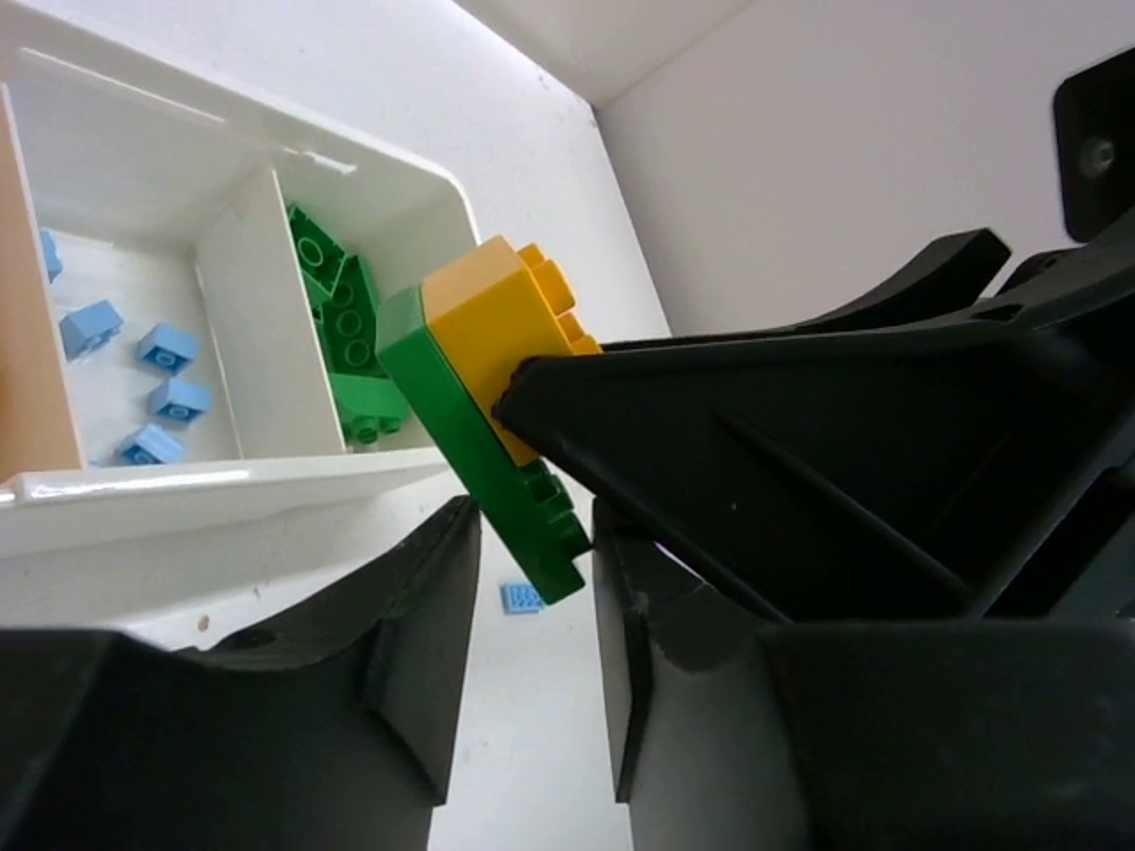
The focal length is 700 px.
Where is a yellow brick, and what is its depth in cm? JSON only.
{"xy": [499, 305], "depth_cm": 12.0}
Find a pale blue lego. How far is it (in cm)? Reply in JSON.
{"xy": [167, 346], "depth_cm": 26.1}
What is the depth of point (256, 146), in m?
0.260
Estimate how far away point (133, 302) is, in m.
0.273
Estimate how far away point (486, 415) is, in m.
0.127
